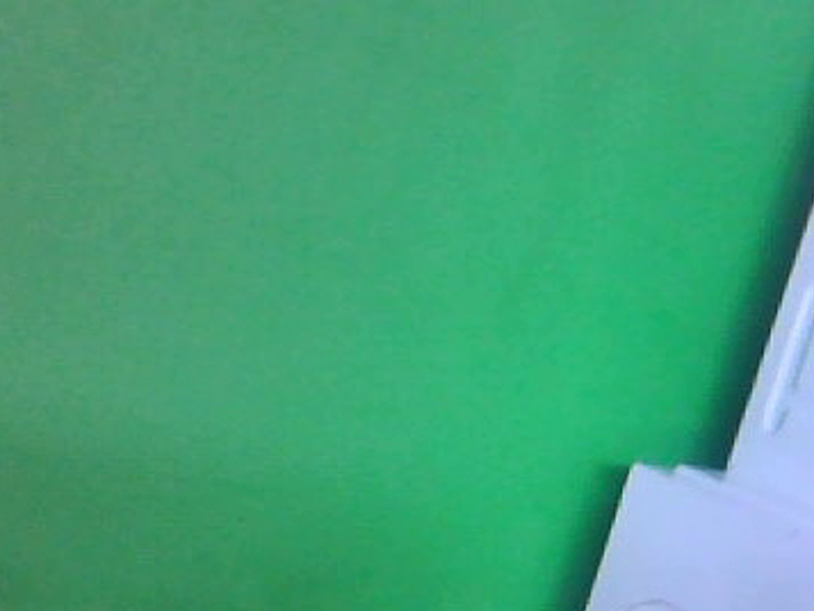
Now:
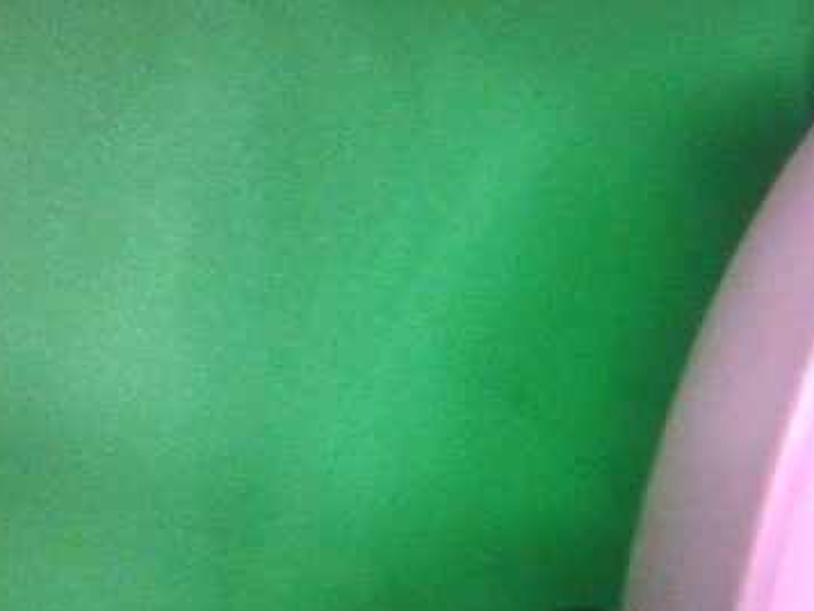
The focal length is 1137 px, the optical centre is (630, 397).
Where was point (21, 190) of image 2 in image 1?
out of view
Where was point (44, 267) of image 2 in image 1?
out of view
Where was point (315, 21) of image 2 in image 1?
out of view
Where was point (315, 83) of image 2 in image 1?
out of view
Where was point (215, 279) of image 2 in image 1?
out of view
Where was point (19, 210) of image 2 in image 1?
out of view
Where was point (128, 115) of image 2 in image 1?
out of view
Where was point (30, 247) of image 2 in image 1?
out of view
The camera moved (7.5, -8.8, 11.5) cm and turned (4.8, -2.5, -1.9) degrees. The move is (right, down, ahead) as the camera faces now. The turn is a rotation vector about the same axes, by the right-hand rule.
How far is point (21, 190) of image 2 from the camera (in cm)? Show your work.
Same point in image 1: out of view, so can't triangulate
Estimated depth ~ 14.0 cm
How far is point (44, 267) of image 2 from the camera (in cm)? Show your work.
Same point in image 1: out of view, so can't triangulate
Estimated depth ~ 14.3 cm
